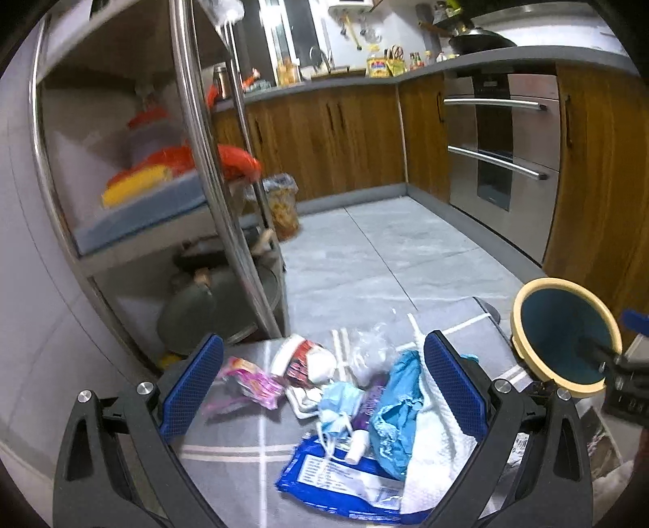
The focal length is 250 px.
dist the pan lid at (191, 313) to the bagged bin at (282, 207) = 787 mm
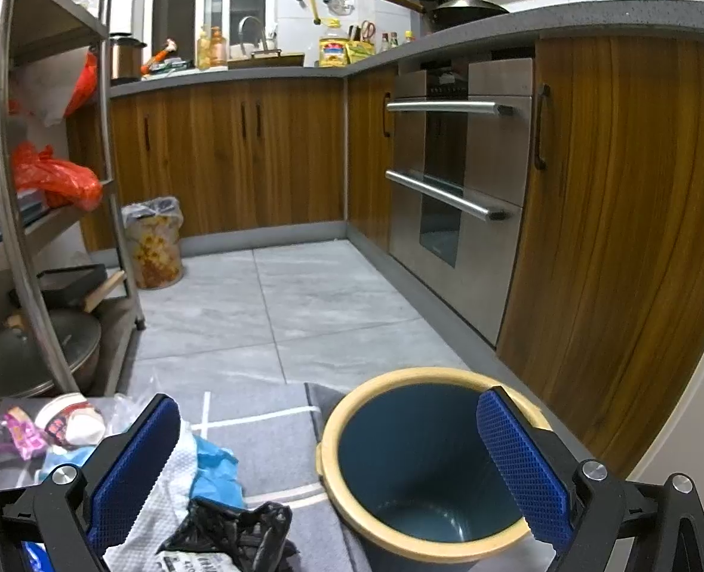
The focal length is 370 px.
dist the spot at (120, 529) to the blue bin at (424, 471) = 536 mm
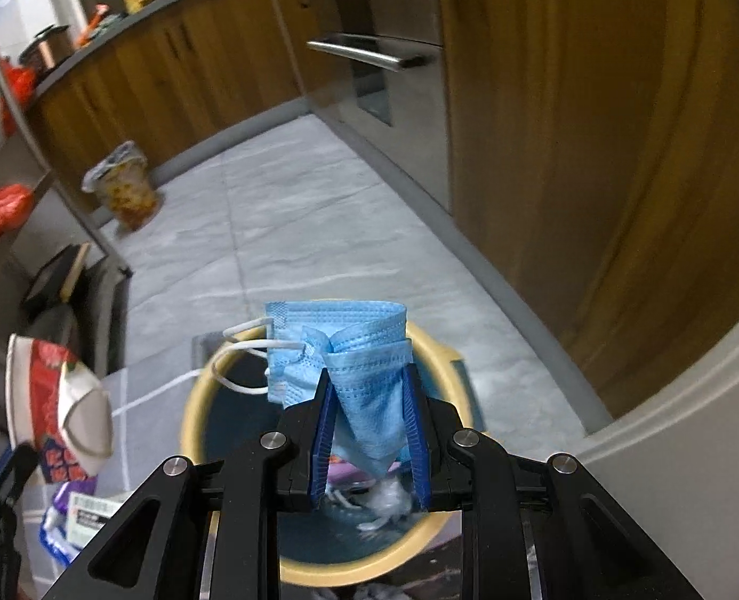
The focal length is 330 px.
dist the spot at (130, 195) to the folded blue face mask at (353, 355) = 1286 mm
